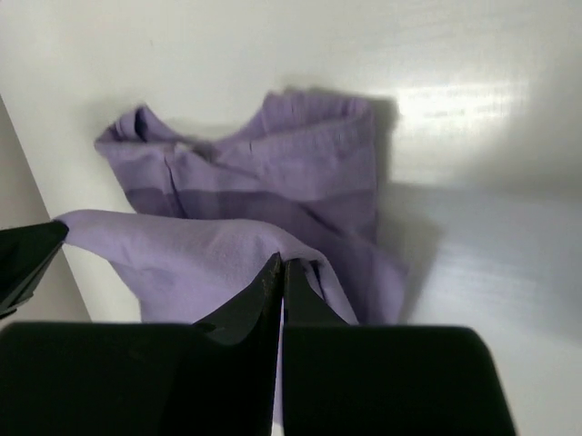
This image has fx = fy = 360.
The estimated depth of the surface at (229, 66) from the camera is 8.5 inches.
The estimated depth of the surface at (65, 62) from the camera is 14.4 inches.
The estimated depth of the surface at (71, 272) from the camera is 28.3 inches.
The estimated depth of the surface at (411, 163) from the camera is 6.4 inches.
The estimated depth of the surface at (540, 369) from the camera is 6.2 inches.
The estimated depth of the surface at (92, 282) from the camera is 24.0 inches.
